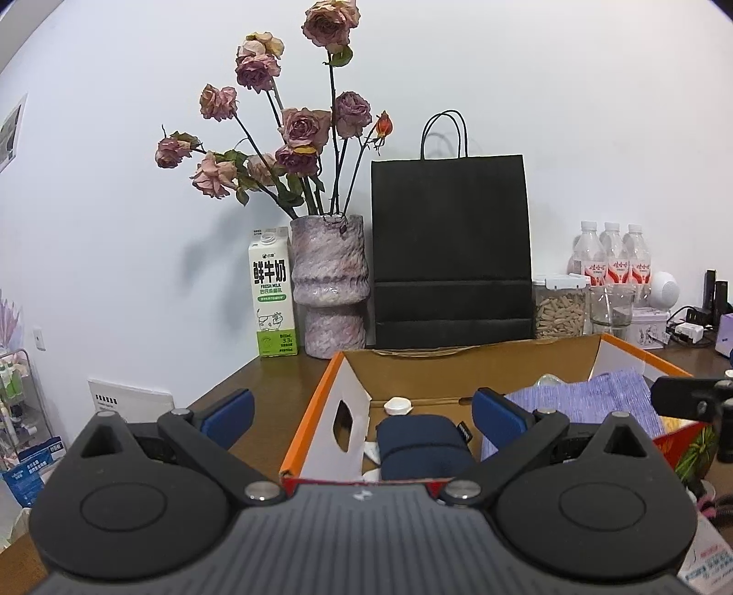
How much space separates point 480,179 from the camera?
19.46 inches

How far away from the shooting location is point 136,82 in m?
0.667

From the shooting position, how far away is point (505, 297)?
51.2cm

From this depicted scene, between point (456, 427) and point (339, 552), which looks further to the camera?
point (456, 427)

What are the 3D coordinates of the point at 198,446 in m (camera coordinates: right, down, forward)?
(-0.041, 0.035, 0.073)

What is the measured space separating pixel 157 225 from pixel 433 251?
0.670 metres

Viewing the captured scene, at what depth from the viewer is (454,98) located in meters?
0.570

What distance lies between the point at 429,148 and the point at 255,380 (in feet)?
1.702

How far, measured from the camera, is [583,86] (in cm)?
50.8

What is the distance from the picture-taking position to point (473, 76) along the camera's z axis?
0.553m

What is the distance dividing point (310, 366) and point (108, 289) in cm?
71.4

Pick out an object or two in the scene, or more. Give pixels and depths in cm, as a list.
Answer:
- black bag [451, 250]: 52.1 cm
- cardboard box [477, 371]: 37.3 cm

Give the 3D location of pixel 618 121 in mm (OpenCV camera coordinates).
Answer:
(555, -405, 506)

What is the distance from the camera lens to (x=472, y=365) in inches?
14.65

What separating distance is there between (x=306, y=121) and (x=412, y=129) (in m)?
0.263

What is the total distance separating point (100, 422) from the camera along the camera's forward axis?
73 millimetres

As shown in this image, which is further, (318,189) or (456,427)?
(318,189)

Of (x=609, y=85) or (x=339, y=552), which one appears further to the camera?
(x=609, y=85)
